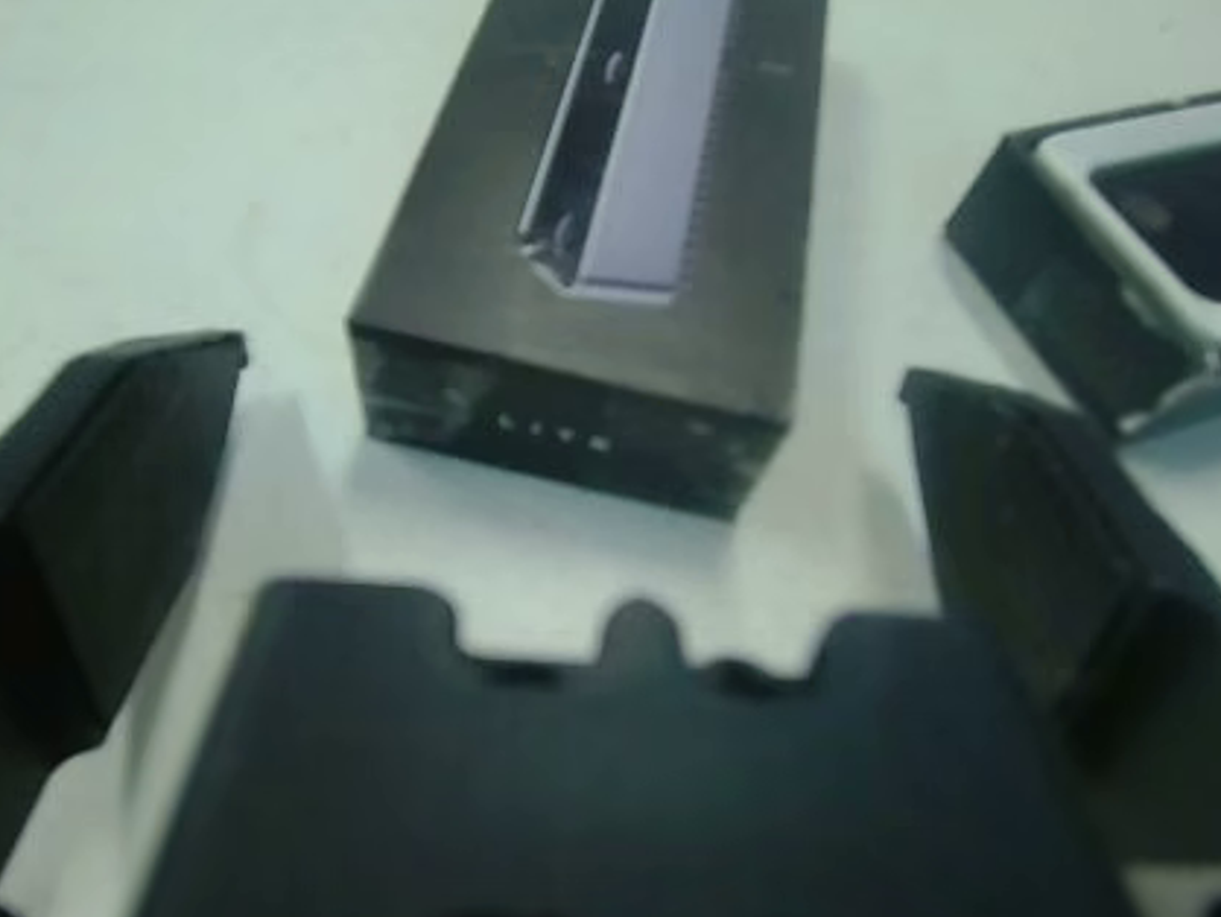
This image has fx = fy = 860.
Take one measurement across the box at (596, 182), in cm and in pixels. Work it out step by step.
Actual size ≈ 5.3 cm
Endpoints: (427, 145), (807, 229)
Apparent size = sqrt((807 - 427)^2 + (229 - 145)^2) = 389 px
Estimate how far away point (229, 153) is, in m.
0.15
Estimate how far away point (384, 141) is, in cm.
15.3
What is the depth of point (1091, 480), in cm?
8.1
